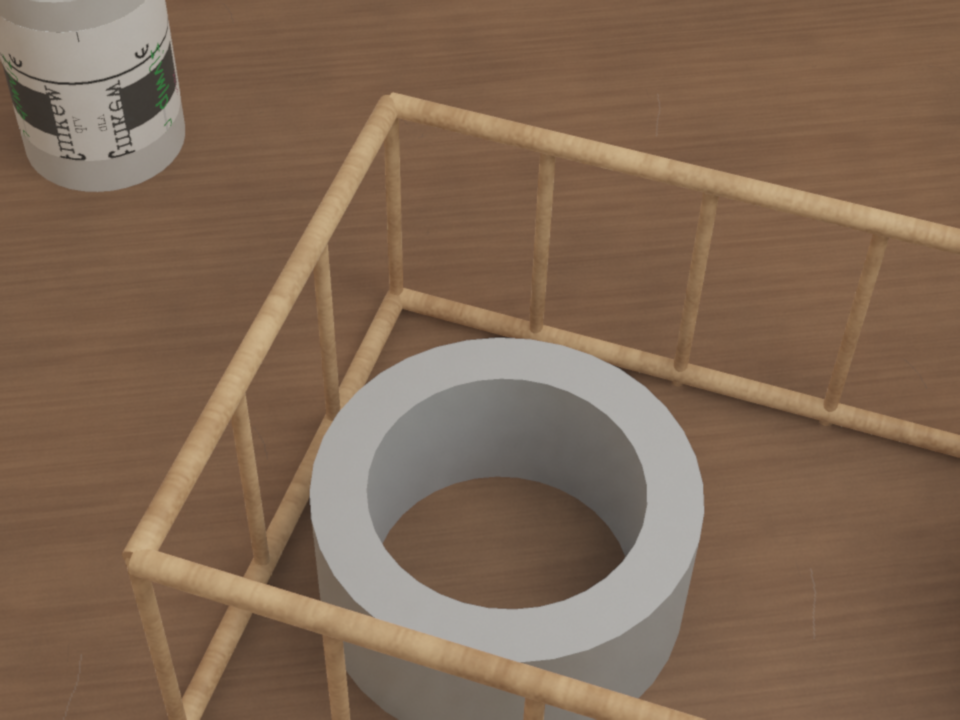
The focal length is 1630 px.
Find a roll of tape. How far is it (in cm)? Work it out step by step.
Pixel: (522, 435)
Endpoints: (323, 437), (696, 551)
Size in the image = √((696 - 323)² + (551 - 437)²) = 390 px
Physical size ≈ 10.6 cm
Depth = focal length × physical size / size in the image = 1630 × 10.6 / 390 = 44.3 cm
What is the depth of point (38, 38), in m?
0.526
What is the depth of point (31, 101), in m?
0.552
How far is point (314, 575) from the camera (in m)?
0.479
